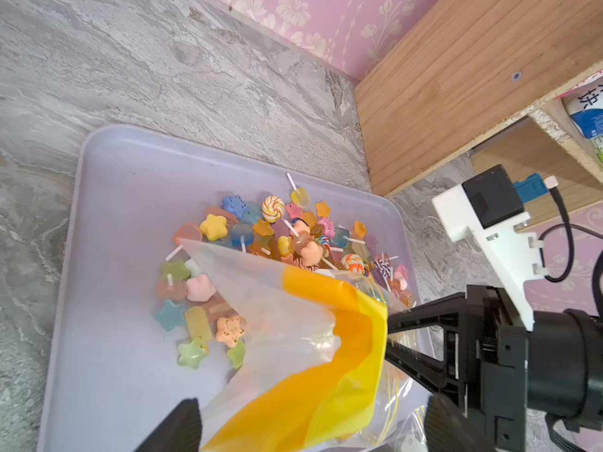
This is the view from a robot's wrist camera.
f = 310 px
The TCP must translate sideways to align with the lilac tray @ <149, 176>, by 13.9 cm to the left.
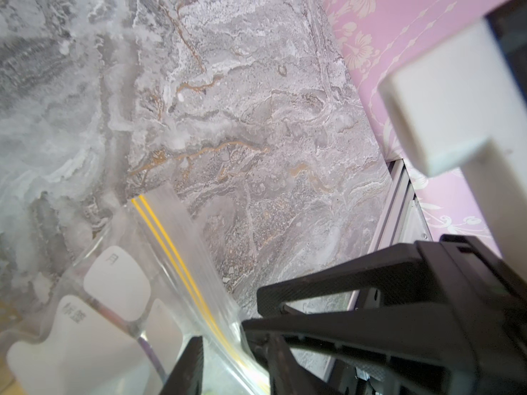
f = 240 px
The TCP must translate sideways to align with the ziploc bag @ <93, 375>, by 4.7 cm to the left.
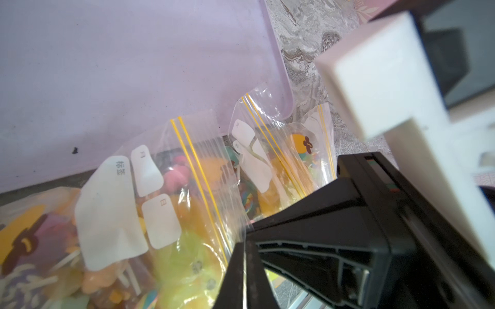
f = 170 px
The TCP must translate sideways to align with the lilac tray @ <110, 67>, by 12.1 cm to the left.
